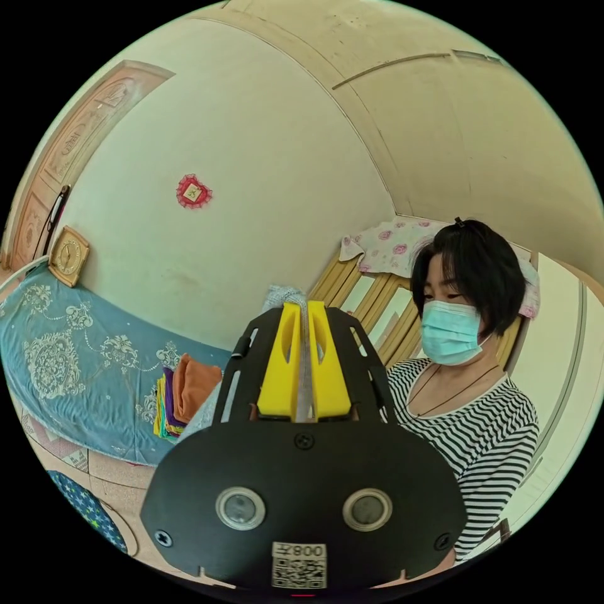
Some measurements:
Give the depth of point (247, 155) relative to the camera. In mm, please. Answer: About 1070 mm from the camera.
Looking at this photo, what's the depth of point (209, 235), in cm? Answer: Looks like 130.0 cm.
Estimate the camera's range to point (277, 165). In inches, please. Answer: Looks like 48.2 in.
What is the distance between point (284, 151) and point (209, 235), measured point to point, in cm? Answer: I'd say 97.7 cm.
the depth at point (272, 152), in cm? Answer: 113.2 cm from the camera.
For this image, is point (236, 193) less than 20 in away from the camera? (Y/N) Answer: N
